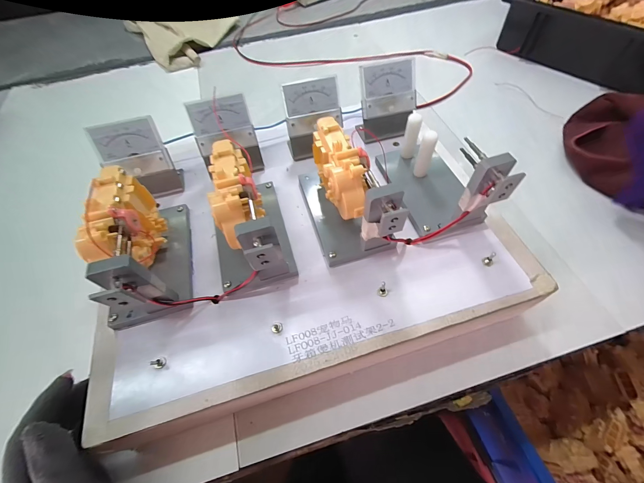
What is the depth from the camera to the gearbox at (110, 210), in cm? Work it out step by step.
Opposite edges: (115, 165), (115, 255)
True size across the line of sight ≈ 7.7 cm
Size in pixels = 255 − 165 = 90 px
Focal length ≈ 290 px
Distance from the camera = focal length × true size ÷ size in pixels = 290 × 7.7 ÷ 90 = 24.8 cm
